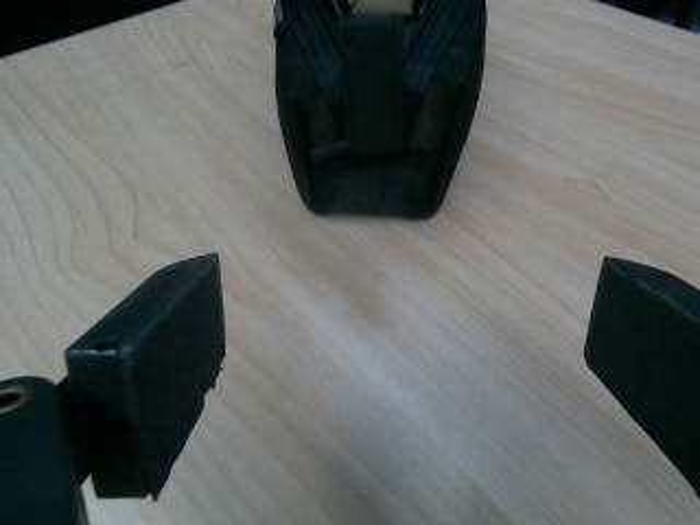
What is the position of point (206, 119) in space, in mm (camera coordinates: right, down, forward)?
(-75, -75, 251)

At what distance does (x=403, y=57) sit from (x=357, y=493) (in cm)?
13.0

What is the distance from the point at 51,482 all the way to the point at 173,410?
0.028m

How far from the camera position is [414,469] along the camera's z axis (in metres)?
0.136

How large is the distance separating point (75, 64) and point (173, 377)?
0.950 feet

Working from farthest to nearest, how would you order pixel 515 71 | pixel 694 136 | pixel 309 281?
pixel 515 71 > pixel 694 136 > pixel 309 281

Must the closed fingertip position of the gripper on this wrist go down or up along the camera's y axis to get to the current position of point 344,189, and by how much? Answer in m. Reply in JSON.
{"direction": "up", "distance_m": 0.035}

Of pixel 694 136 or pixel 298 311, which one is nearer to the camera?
pixel 298 311

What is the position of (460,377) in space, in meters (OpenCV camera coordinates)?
(0.036, 0.037, 0.154)

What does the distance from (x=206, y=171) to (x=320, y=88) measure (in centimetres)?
8.8

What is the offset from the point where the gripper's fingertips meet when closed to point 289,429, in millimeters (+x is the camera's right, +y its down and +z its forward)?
(-29, 44, 31)

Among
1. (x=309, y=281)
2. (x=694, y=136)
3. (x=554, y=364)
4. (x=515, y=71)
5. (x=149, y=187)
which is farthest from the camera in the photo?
(x=515, y=71)

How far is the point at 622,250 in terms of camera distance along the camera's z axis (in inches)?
7.41

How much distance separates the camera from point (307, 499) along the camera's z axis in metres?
0.131

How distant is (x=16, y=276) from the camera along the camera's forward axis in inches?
7.24

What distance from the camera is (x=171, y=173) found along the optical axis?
0.222 m

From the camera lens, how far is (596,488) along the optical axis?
0.131 m

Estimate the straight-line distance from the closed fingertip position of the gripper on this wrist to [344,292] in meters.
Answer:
0.066

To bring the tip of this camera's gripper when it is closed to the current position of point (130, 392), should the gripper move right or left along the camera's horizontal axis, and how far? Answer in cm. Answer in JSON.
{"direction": "left", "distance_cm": 4.0}

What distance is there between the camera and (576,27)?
0.319 metres

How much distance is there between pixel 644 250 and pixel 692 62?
180 millimetres

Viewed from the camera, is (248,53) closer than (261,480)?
No

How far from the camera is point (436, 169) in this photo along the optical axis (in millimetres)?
182

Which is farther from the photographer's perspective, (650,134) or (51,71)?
(51,71)

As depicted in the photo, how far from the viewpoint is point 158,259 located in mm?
188

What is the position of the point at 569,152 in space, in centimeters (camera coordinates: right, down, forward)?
(10.8, -5.4, 23.0)
